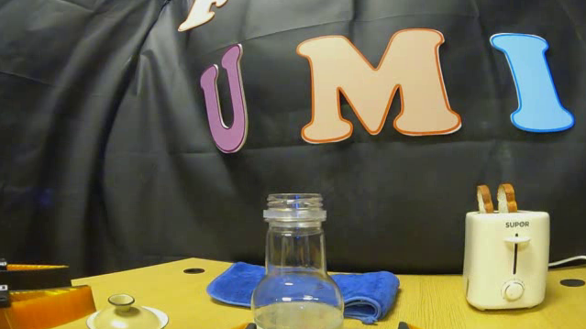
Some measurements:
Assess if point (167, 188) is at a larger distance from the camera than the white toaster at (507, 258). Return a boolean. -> True
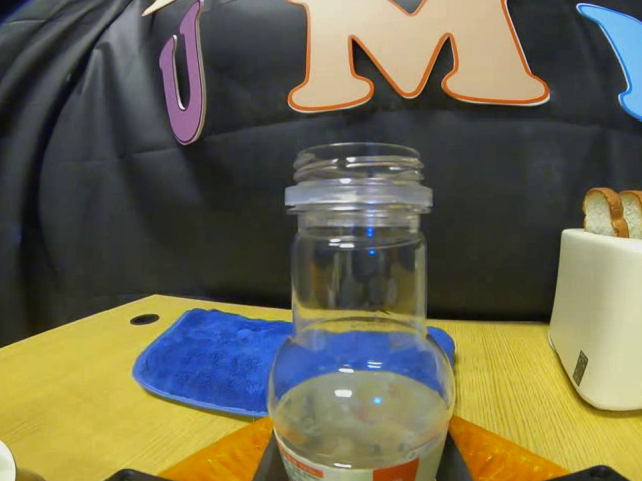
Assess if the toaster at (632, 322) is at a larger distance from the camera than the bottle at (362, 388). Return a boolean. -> True
